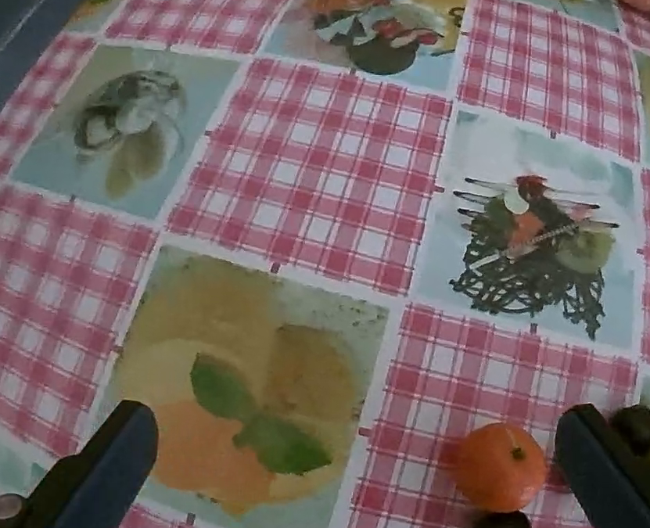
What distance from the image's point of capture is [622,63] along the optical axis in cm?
27.3

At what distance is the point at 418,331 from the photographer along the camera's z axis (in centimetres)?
20.8

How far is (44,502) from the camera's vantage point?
6.6cm

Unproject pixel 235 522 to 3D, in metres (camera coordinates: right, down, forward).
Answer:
(-0.038, 0.106, 0.176)

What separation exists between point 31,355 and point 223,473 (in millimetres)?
112

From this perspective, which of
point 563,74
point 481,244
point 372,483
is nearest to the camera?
point 372,483

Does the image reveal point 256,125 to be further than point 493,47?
No

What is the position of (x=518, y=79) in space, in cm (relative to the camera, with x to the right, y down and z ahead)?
(11.8, -11.5, 26.4)

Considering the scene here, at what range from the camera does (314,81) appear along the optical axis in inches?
10.37

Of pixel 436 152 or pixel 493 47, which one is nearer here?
pixel 436 152

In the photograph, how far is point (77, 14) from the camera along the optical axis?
302mm

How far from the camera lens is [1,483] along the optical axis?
177mm

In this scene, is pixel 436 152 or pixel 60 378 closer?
pixel 60 378

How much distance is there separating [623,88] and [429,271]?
0.201 m

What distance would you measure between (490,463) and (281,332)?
0.104 metres

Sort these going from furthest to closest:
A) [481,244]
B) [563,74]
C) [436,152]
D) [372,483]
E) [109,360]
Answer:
1. [563,74]
2. [436,152]
3. [481,244]
4. [109,360]
5. [372,483]

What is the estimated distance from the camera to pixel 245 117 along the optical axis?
255 mm

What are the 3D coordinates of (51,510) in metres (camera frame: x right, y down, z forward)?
(-0.047, 0.042, 0.064)

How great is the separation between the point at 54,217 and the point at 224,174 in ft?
0.325

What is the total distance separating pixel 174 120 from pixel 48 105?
0.099 meters

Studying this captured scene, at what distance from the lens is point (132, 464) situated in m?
0.091

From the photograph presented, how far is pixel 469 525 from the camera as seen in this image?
6.83 inches

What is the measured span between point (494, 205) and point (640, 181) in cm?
10.2
